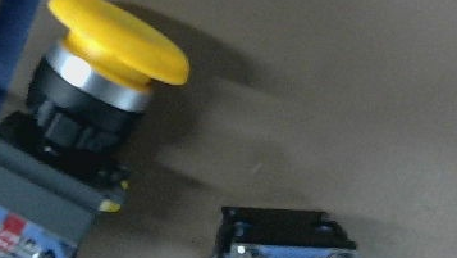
If I flick the yellow-capped button located at (129,53) sideways toward whichever left-or-right border of the image is closest, does it go right or left? Answer in JSON. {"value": "left"}
If this photo were mirrored left to right, would the yellow-capped button located at (129,53) end up on the left half? Answer in JSON. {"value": "no"}
